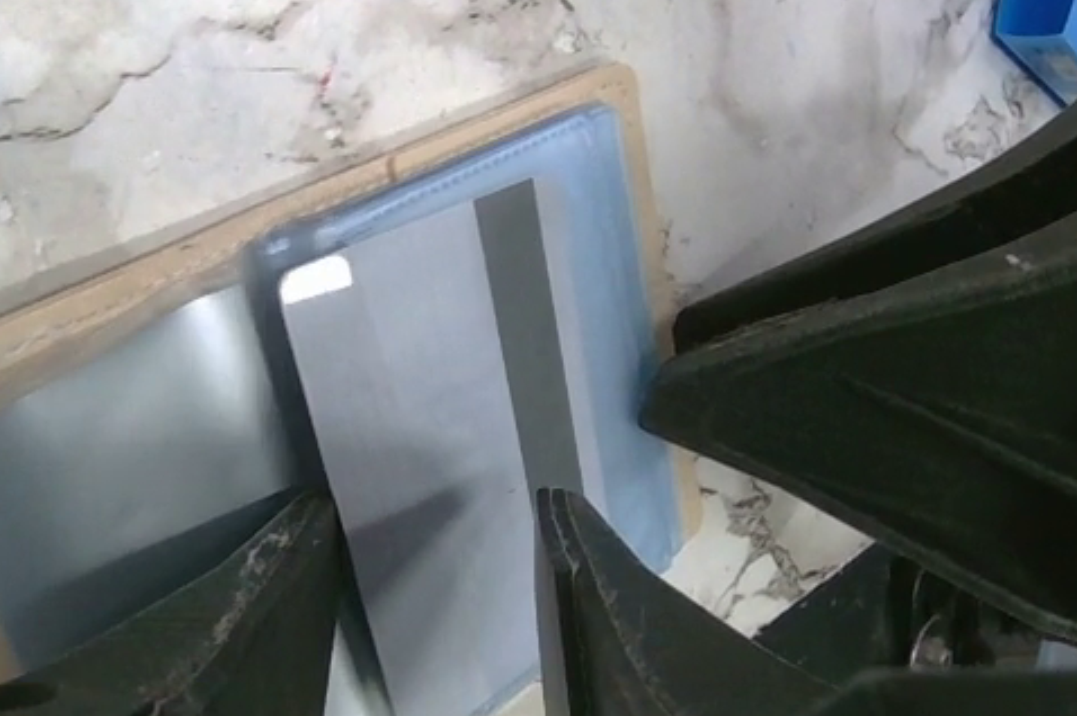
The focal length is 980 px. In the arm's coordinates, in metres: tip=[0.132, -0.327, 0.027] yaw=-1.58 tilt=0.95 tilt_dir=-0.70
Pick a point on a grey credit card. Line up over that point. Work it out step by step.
Grey credit card: pixel (415, 377)
Where the gripper would land: (414, 501)
Offset right in the picture ≈ 0.000 m
Offset up in the picture ≈ 0.020 m
Picture right, in the arm's axes = (cos(yaw), sin(yaw)) = (cos(-1.58), sin(-1.58)) = (-0.009, -1.000)
Picture up, in the arm's axes = (-sin(yaw), cos(yaw)) = (1.000, -0.009)
Move = offset right × picture right + offset up × picture up = 0.000 × (-0.009, -1.000) + 0.020 × (1.000, -0.009) = (0.020, 0.000) m
Goal = tip + move = (0.132, -0.327) + (0.020, 0.000) = (0.152, -0.327) m
Length of the move = √(0.020² + 0.000²) = 0.02000 m
Lined up before moving (within 0.02 m)? 0.02000 ≥ 0.02, so no
